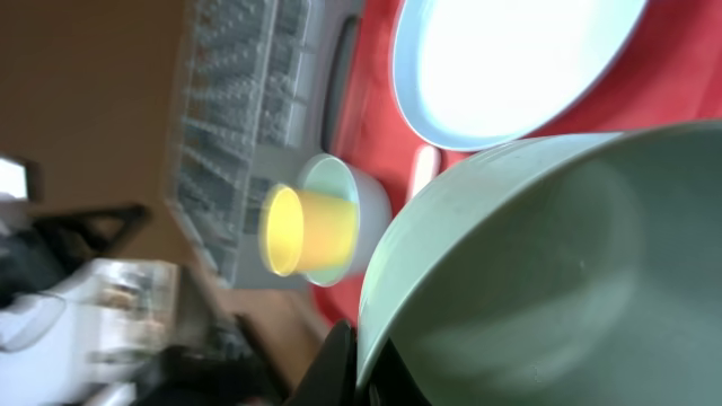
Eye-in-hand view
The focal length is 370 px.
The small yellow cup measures 0.064 m across.
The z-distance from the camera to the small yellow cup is 0.284 m.
